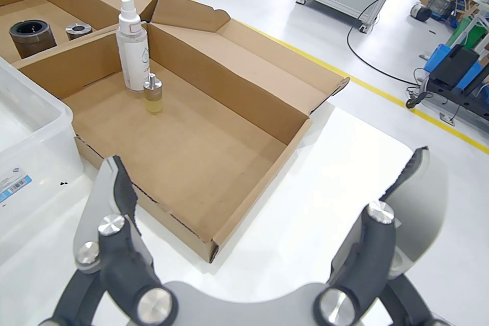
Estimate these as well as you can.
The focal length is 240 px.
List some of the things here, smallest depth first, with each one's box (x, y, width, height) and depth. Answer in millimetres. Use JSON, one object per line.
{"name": "dark metal cylinder", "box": [9, 20, 48, 38], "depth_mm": 322}
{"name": "small glass bottle", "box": [143, 72, 19, 42], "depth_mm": 343}
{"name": "dark metal cylinder", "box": [65, 22, 27, 19], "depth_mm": 381}

